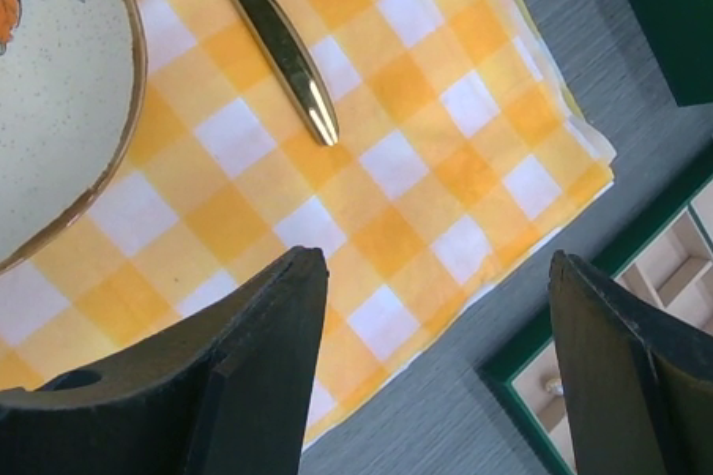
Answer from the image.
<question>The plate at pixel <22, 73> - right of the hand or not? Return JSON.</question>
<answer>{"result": false}</answer>
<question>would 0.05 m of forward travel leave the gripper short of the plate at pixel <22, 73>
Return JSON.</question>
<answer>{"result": true}</answer>
